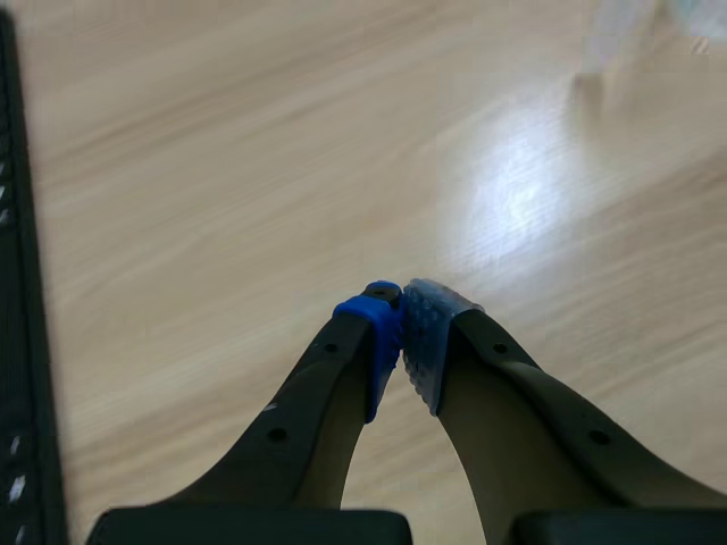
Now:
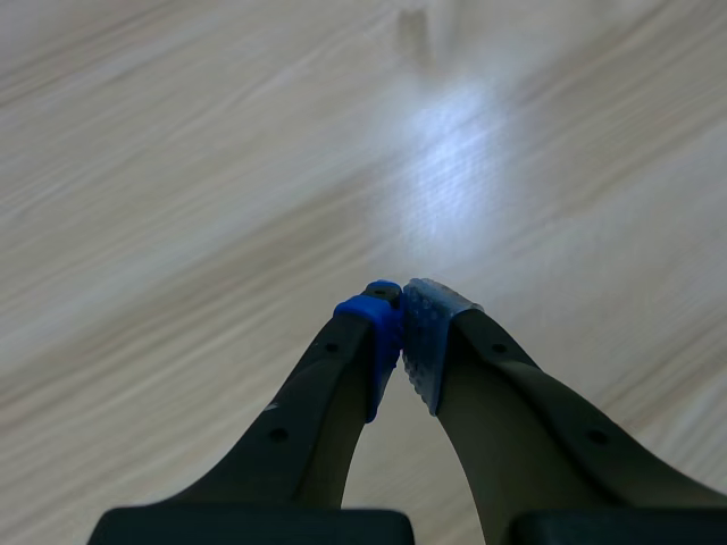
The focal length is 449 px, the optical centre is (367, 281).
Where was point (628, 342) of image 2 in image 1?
out of view
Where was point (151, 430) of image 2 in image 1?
hidden
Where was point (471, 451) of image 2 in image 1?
on the gripper
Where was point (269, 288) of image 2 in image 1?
hidden
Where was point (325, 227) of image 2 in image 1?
hidden
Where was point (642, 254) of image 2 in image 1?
out of view
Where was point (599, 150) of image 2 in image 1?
out of view
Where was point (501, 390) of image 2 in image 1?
on the gripper
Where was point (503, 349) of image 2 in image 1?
on the gripper
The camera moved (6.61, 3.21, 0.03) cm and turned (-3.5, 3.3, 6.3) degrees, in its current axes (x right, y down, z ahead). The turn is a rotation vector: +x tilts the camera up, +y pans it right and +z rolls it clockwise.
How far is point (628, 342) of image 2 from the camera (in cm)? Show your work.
Same point in image 1: out of view, so can't triangulate
Estimated depth ~ 20.4 cm
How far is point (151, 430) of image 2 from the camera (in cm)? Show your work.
Same point in image 1: hidden, so can't triangulate
Estimated depth ~ 20.5 cm
